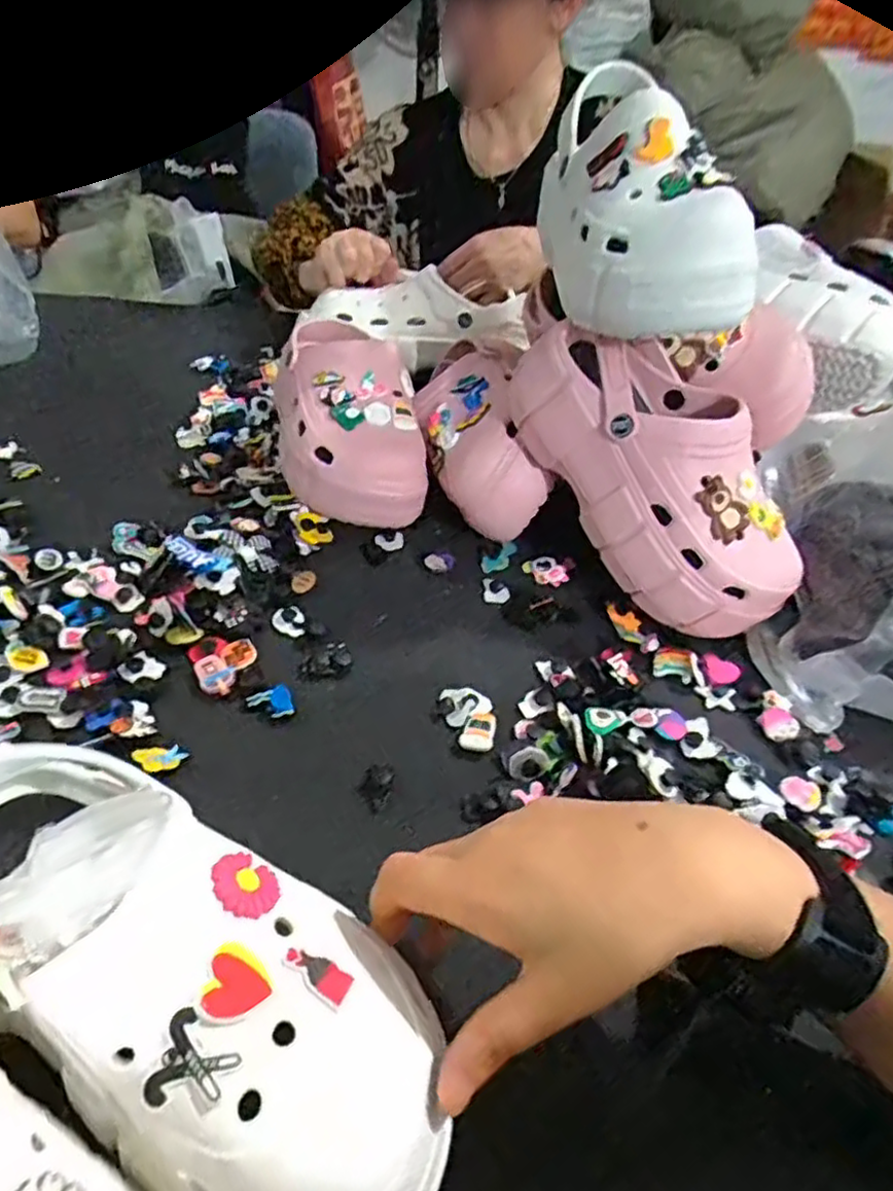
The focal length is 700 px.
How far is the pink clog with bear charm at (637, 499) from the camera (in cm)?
49.7
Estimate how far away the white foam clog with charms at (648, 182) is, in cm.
48.0
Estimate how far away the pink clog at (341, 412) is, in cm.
62.0
